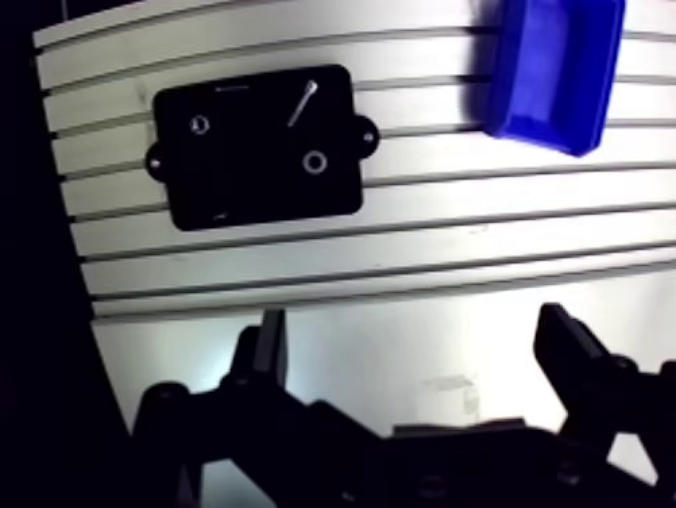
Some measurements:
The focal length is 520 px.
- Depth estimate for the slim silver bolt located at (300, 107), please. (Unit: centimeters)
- The depth is 49.1 cm.
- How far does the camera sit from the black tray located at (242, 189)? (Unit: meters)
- Around 0.520 m.
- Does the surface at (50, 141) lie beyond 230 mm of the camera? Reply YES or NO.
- YES.
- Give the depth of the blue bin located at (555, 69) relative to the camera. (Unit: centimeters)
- 48.6 cm from the camera.
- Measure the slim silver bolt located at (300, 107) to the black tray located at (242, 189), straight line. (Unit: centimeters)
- About 10.3 cm apart.
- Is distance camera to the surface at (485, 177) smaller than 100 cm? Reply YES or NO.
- YES.
